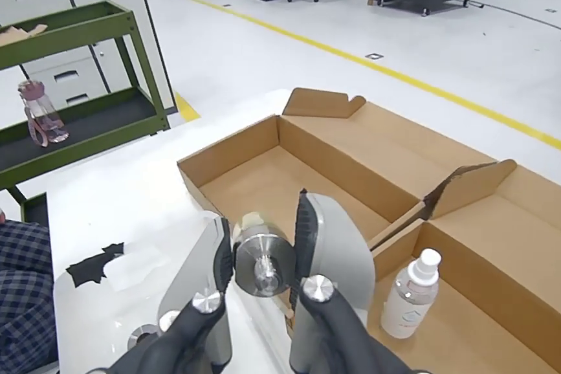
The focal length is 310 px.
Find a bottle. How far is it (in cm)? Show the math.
Position in the image: (410, 297)
Endpoints: (392, 283), (433, 303)
Apparent size = √((433 − 392)² + (303 − 283)²) = 46 px
Physical size ≈ 4.1 cm
Depth = focal length × physical size / apparent size = 310 × 4.1 / 46 = 27.6 cm
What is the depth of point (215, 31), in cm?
323.9
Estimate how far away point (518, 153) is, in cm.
145.9
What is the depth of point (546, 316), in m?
0.29
